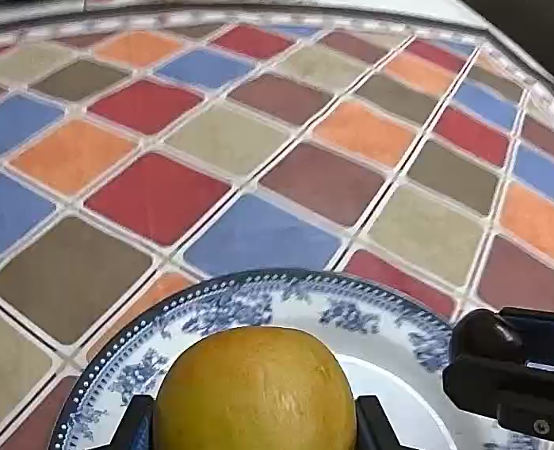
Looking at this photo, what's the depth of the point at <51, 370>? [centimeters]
19.8
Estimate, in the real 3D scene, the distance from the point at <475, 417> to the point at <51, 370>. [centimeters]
19.9
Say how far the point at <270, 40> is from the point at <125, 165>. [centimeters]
23.6
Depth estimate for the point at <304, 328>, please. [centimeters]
22.7
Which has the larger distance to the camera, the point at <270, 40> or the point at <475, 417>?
point at <270, 40>
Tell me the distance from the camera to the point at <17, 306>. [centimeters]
21.8
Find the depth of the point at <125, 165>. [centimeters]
30.2
